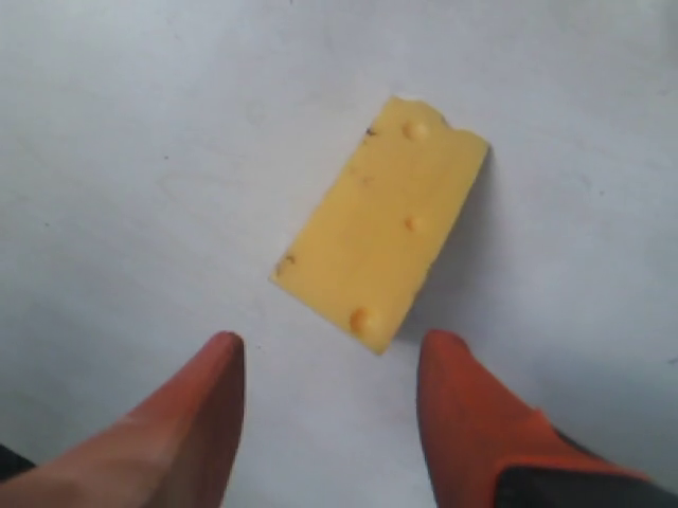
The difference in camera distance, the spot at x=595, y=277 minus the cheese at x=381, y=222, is 2.5 cm.
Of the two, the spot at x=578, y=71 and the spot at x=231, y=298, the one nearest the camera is the spot at x=578, y=71.
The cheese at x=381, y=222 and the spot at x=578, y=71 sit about 7.1 cm from each other.
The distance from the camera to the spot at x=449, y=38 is 15.0 cm.
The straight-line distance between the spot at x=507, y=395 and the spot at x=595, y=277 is 8.4 cm.
